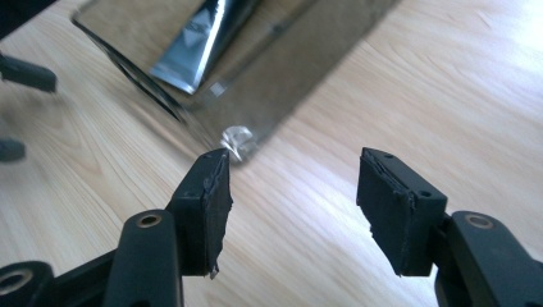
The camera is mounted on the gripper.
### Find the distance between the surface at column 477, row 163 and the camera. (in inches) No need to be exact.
7 in, roughly.

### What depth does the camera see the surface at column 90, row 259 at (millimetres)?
I'd say 195 mm.

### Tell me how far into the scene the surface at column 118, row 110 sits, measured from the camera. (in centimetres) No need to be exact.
I'd say 26 cm.

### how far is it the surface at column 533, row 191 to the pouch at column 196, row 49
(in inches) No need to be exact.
They're about 10 in apart.

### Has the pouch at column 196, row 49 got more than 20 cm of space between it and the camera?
Yes.

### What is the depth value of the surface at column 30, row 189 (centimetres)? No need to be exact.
The camera is 24 cm from the surface at column 30, row 189.

